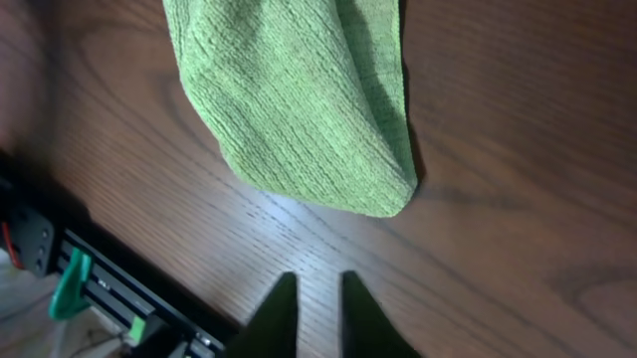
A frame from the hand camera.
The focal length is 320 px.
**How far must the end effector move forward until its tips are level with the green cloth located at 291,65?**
14.2cm.

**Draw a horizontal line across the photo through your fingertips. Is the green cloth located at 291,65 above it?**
Yes.

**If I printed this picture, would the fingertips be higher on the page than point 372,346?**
Yes.

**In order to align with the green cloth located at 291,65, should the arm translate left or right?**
Left.

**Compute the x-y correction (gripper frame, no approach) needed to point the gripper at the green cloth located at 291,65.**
1.6cm left, then 5.1cm up.

